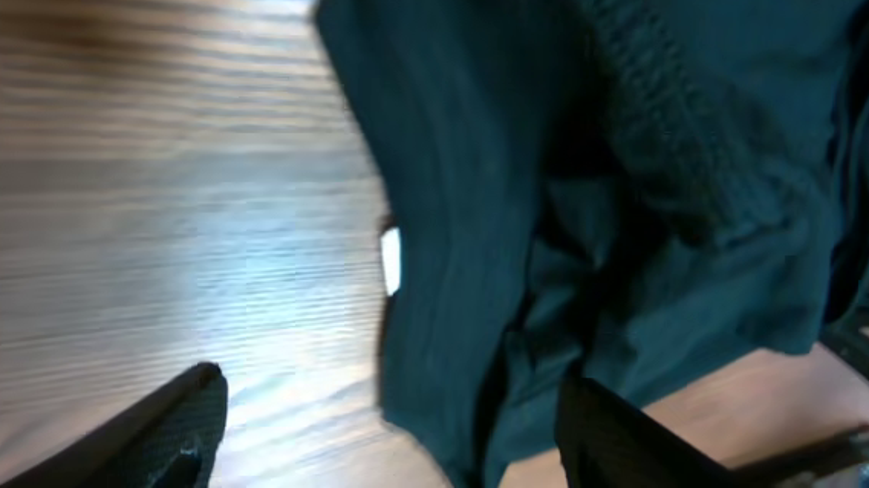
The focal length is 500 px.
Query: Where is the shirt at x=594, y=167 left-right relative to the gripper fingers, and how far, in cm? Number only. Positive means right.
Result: +7.6
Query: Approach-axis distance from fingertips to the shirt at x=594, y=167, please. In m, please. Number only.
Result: 0.108
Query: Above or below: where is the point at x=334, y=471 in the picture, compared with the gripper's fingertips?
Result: below
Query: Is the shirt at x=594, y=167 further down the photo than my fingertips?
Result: no
